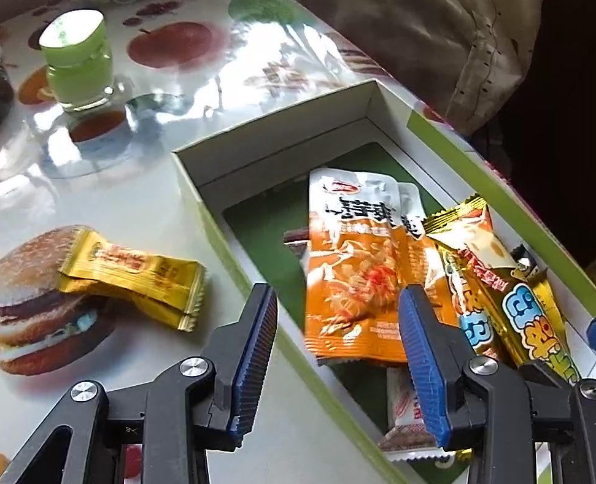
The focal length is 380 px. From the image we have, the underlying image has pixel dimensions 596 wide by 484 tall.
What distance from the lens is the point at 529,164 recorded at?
788 millimetres

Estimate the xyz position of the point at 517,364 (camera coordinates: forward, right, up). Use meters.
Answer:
(0.145, 0.097, -0.059)

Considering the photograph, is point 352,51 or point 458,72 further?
point 458,72

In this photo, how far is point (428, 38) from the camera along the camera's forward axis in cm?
49.8

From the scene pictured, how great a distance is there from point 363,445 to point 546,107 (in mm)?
856

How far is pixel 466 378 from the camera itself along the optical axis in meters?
0.074

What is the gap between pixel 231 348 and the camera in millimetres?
92

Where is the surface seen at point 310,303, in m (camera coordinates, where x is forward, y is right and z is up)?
(0.159, 0.005, -0.026)

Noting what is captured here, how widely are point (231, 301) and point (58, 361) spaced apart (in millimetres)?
101

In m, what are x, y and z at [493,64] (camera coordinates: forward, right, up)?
(0.492, 0.308, 0.278)

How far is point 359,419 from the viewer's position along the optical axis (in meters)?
0.160

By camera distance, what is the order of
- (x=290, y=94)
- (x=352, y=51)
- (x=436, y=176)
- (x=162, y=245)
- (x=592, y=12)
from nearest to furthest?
(x=162, y=245) → (x=436, y=176) → (x=290, y=94) → (x=352, y=51) → (x=592, y=12)

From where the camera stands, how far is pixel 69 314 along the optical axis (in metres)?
0.173

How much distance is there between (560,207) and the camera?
0.793 m

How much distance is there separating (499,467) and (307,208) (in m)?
0.182

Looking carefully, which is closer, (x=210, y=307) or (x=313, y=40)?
(x=210, y=307)

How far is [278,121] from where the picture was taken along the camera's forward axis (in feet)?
0.715

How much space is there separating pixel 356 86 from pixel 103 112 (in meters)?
0.189

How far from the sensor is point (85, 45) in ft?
0.680

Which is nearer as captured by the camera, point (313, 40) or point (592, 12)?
point (313, 40)

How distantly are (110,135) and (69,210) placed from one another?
6.6 cm

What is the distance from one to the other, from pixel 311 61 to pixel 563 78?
682 millimetres

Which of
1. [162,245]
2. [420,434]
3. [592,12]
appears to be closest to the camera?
[420,434]
